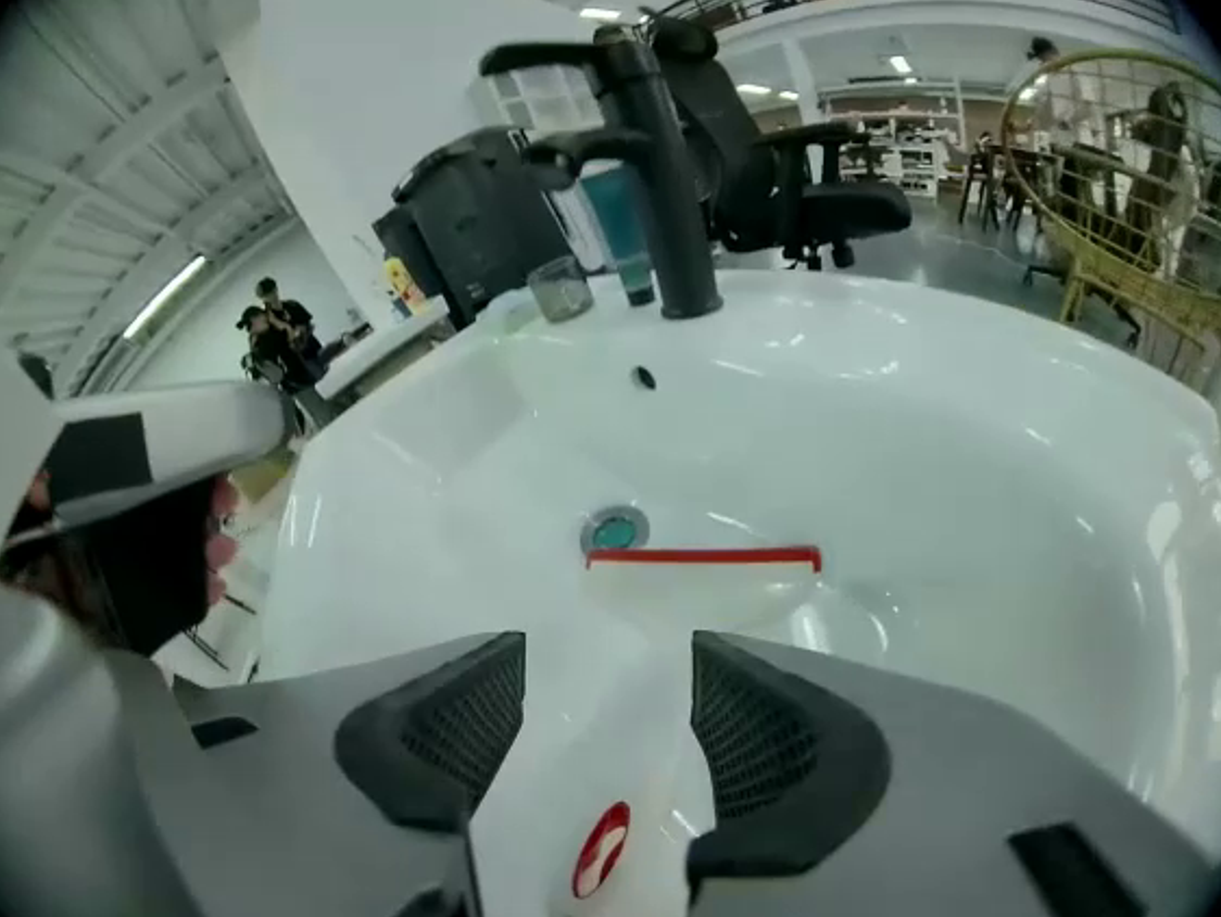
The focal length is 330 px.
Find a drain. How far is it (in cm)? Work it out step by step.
Location: (620, 526)
Edge pixels: (581, 531), (646, 525)
Apparent size = √((646 − 581)² + (531 − 525)²) = 65 px
Real size ≈ 5.5 cm
Depth = focal length × real size / apparent size = 330 × 5.5 / 65 = 27.9 cm
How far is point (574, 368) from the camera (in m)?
0.273
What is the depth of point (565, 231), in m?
1.315
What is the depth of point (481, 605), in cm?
24.6
